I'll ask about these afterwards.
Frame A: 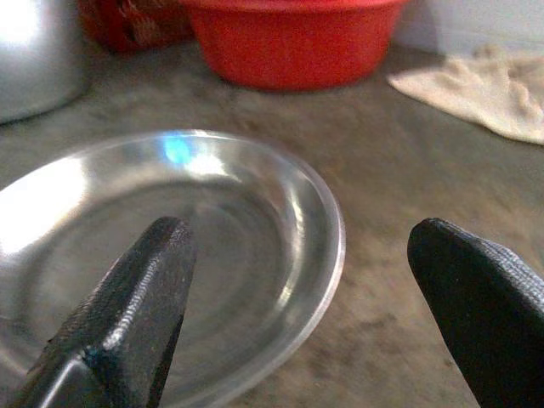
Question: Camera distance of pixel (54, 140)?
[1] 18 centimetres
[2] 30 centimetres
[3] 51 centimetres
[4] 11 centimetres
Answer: [2] 30 centimetres

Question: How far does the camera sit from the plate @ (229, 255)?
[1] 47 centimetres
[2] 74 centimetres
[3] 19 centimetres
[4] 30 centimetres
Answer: [3] 19 centimetres

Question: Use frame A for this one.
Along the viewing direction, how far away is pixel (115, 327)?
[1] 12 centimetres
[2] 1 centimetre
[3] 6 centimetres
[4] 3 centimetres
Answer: [3] 6 centimetres

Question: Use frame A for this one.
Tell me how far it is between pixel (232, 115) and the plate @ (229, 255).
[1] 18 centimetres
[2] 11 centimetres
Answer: [1] 18 centimetres

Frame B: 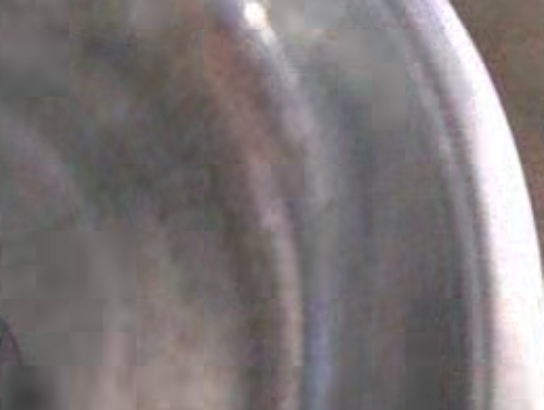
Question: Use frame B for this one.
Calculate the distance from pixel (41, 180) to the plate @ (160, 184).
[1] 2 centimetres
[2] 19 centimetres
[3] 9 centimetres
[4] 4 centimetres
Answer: [1] 2 centimetres

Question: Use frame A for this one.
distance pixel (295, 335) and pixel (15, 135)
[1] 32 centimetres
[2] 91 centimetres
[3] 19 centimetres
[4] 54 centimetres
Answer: [1] 32 centimetres

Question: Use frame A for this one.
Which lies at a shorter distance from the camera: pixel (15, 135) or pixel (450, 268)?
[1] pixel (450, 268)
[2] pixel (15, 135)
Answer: [1] pixel (450, 268)

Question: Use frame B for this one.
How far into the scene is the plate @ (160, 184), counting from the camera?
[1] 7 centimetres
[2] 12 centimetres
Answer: [2] 12 centimetres

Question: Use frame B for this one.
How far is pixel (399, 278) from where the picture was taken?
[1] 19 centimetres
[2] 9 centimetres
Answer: [2] 9 centimetres

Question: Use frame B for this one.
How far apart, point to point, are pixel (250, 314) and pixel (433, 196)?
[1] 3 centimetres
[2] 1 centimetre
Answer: [1] 3 centimetres

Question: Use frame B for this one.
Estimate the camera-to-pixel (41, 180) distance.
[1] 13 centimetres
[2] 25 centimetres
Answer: [1] 13 centimetres

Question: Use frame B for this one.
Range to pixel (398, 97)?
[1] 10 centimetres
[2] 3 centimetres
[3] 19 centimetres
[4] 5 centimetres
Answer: [1] 10 centimetres

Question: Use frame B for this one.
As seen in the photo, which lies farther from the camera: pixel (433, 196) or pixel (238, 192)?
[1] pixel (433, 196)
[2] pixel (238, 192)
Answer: [2] pixel (238, 192)

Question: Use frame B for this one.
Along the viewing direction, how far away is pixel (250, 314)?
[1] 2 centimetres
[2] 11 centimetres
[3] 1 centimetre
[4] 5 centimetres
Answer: [2] 11 centimetres

